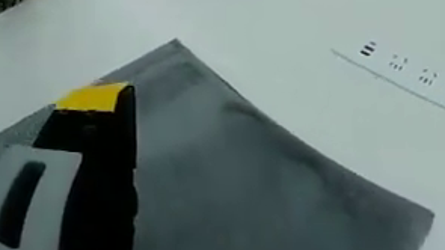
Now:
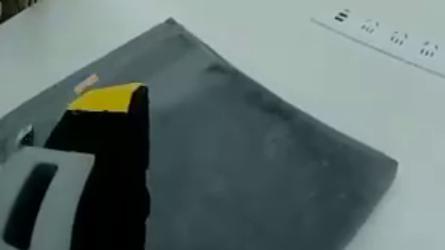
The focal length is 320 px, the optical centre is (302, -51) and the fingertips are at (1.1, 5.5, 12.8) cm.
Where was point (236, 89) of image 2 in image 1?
[257, 134]
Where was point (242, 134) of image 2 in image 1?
[266, 185]
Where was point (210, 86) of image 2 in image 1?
[226, 127]
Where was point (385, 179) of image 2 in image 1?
[422, 231]
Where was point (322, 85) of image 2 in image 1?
[351, 129]
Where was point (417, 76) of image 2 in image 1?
out of view
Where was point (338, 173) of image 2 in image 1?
[372, 226]
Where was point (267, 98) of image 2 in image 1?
[295, 147]
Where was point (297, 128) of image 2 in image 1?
[329, 179]
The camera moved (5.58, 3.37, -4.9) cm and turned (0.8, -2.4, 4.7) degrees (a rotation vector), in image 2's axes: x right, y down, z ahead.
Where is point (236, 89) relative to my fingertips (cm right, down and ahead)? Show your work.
Same point in image 1: (257, 134)
Lens distortion: too large to triangulate
Depth by eye ≈ 33.1 cm
Right of the camera ≈ -7.5 cm
Down from the camera ≈ 15.9 cm
Offset = (right, down, depth) - fingertips = (-7.5, 15.9, 33.1) - (1.1, 5.5, 12.8) = (-8.6, 10.4, 20.3) cm
Is that point where the fingertips would close? no
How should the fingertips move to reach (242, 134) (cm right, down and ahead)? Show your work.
Same point in image 1: (266, 185)
Lens distortion: too large to triangulate
Depth by eye ≈ 28.0 cm
Right of the camera ≈ -6.1 cm
Down from the camera ≈ 18.8 cm
Offset = (right, down, depth) - fingertips = (-6.1, 18.8, 28.0) - (1.1, 5.5, 12.8) = (-7.2, 13.3, 15.2) cm
Is that point where the fingertips would close? no
